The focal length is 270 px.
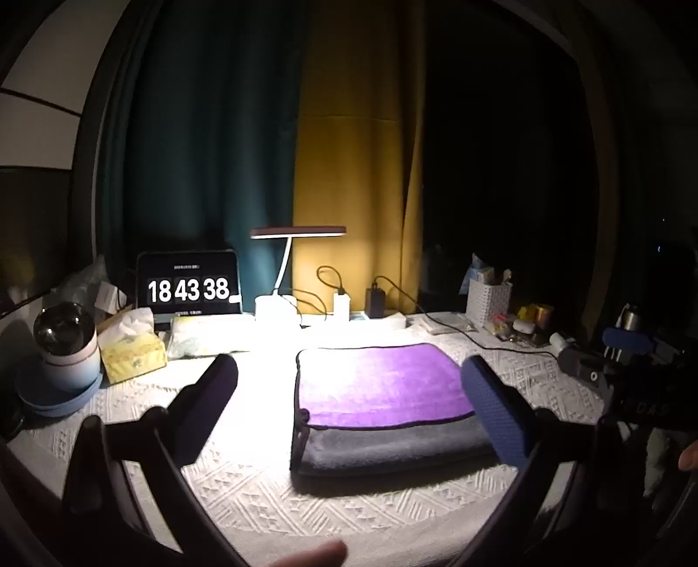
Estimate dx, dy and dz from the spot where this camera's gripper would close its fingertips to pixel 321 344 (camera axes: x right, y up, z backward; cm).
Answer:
(-5.5, -9.4, -41.4)

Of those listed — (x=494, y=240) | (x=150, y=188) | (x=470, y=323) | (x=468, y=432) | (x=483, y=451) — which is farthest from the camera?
(x=494, y=240)

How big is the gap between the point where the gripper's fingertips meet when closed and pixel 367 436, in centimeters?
22.4

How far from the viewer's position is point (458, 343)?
57.0cm

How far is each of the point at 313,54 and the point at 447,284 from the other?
720 millimetres

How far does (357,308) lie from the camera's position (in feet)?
2.244

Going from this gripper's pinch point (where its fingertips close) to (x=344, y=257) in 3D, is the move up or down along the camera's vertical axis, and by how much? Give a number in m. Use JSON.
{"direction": "up", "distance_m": 0.093}

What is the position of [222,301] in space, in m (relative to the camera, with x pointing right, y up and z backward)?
(-0.283, -0.043, -0.556)

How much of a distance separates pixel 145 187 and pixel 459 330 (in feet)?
2.848

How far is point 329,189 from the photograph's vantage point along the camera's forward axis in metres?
0.584

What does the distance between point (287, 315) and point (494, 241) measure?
25.36 inches

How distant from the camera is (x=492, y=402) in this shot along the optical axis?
77mm

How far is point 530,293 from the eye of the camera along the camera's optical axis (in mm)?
808

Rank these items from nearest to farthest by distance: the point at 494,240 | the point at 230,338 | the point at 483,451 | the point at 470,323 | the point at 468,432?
1. the point at 483,451
2. the point at 468,432
3. the point at 230,338
4. the point at 470,323
5. the point at 494,240

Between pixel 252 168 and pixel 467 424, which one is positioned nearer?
pixel 467 424

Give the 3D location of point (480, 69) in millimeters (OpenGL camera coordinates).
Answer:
(450, 724, -609)

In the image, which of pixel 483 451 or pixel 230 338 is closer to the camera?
pixel 483 451

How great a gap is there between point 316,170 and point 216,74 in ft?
1.273

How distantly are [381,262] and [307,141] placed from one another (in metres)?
0.344

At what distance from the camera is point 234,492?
7.60 inches

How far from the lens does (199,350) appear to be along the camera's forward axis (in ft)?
1.397

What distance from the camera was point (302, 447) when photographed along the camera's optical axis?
0.813 feet

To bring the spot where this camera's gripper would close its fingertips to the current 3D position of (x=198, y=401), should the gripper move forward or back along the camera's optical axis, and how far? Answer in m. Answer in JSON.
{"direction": "back", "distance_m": 0.059}

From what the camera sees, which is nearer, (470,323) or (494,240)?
(470,323)

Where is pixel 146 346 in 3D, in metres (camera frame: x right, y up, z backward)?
(-0.337, -0.109, -0.345)

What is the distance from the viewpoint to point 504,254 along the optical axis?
2.467 feet

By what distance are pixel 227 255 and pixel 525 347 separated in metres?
0.742
